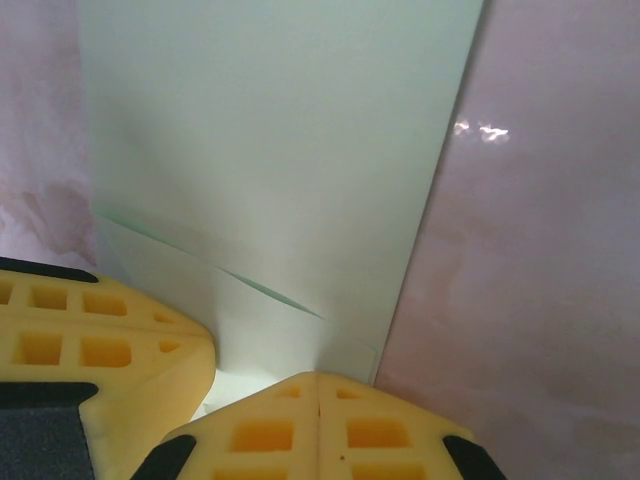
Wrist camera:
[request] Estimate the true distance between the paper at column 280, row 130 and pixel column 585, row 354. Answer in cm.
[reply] Approximately 6.5 cm.
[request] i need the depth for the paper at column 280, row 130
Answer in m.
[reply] I'd say 0.076 m.
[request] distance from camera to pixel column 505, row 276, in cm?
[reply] The depth is 6.4 cm.
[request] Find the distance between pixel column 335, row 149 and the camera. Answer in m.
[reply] 0.072 m.
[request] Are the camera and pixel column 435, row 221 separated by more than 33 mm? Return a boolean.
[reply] true
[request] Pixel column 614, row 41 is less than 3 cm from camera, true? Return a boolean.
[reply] false
